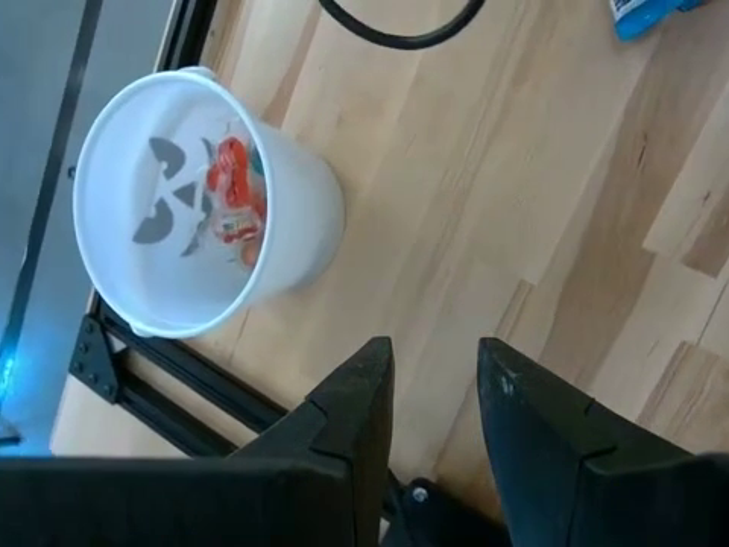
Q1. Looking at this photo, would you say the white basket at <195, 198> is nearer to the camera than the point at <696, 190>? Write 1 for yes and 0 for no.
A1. 0

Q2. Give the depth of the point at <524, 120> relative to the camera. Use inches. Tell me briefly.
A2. The depth of the point at <524, 120> is 12.2 in.

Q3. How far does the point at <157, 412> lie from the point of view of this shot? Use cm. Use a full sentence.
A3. Measured from the camera, the point at <157, 412> is 42.9 cm away.

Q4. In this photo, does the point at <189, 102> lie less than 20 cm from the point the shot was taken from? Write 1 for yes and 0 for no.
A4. 0

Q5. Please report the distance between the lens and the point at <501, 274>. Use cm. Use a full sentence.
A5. From where the picture was taken, the point at <501, 274> is about 32.1 cm away.

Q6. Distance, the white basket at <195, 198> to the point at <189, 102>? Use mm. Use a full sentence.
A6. Measured in 3D, the distance from the white basket at <195, 198> to the point at <189, 102> is 87 mm.

